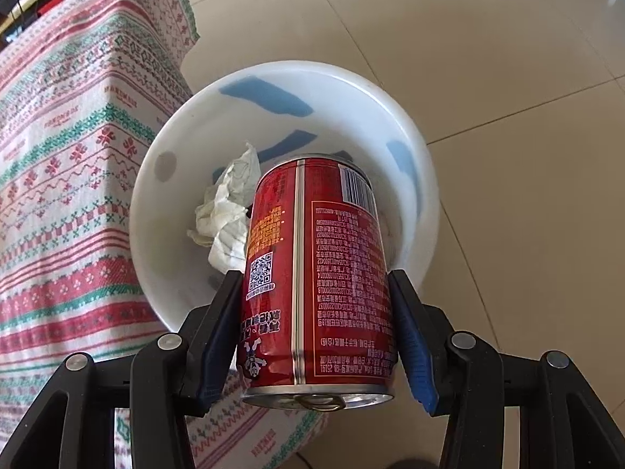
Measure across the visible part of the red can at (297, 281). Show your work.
True size ≈ 4.4 cm
Edge pixels: (244, 279), (387, 286)
Apparent size = √((387 − 244)² + (286 − 279)²) = 143 px
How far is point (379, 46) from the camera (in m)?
0.583
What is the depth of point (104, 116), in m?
0.206
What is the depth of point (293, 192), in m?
0.111
